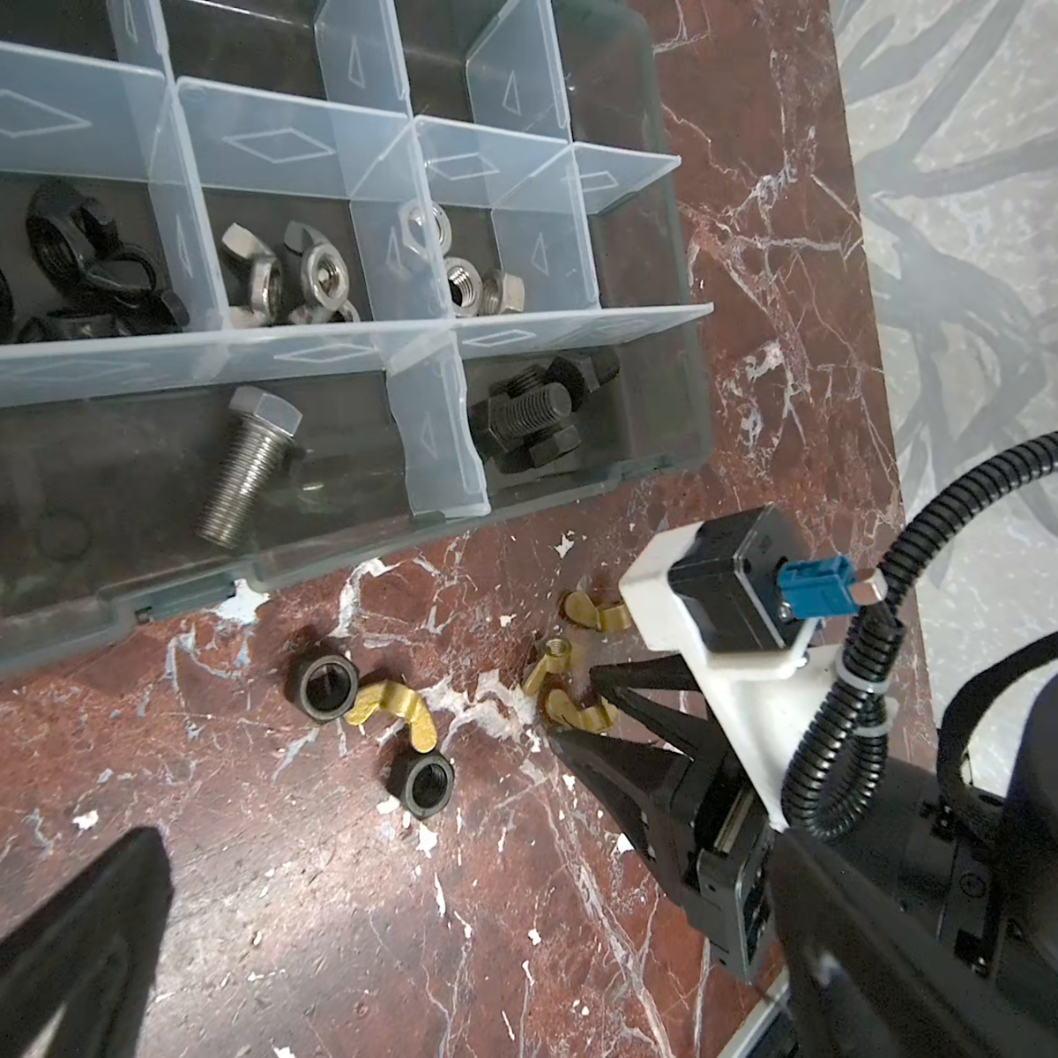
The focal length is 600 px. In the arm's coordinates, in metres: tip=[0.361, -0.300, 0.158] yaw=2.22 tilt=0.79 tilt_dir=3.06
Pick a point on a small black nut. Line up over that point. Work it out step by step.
Small black nut: at (422, 773)
Spot straight below the gripper: (240, 713)
Error right in the picture ≈ 0.070 m
Error up in the picture ≈ -0.028 m
Picture right, in the arm's axes = (cos(yaw), sin(yaw)) = (cos(2.22), sin(2.22)) = (-0.605, 0.797)
Picture up, in the arm's axes = (-sin(yaw), cos(yaw)) = (-0.797, -0.605)
Move = error right × picture right + error up × picture up = 0.070 × (-0.605, 0.797) + (-0.028) × (-0.797, -0.605) = (-0.020, 0.073) m
New position = tip + move = (0.361, -0.300) + (-0.020, 0.073) = (0.341, -0.227) m
Distance to move = √((-0.020)² + 0.073²) = 0.076 m
Lined up before moving (within 0.02 m)? 0.076 ≥ 0.02, so no
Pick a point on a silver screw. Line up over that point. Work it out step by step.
Silver screw: at (270, 420)
Spot straight below the gripper: (240, 713)
Error right in the picture ≈ -0.001 m
Error up in the picture ≈ 0.093 m
Picture right, in the arm's axes = (cos(yaw), sin(yaw)) = (cos(2.22), sin(2.22)) = (-0.605, 0.797)
Picture up, in the arm's axes = (-sin(yaw), cos(yaw)) = (-0.797, -0.605)
Move = error right × picture right + error up × picture up = -0.001 × (-0.605, 0.797) + 0.093 × (-0.797, -0.605) = (-0.074, -0.057) m
New position = tip + move = (0.361, -0.300) + (-0.074, -0.057) = (0.287, -0.357) m
Distance to move = √((-0.074)² + (-0.057)²) = 0.093 m
Lined up before moving (within 0.02 m)? 0.093 ≥ 0.02, so no
